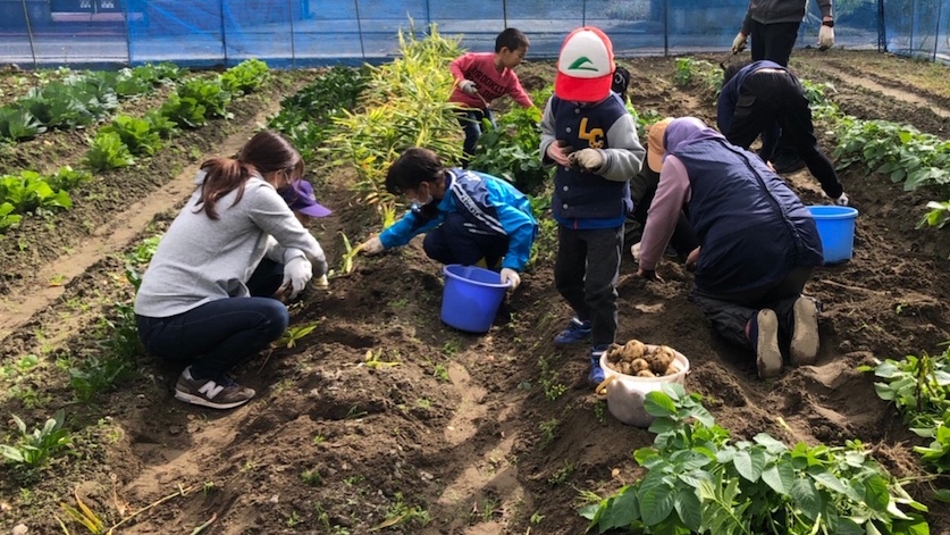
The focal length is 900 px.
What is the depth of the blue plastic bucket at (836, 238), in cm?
487.1
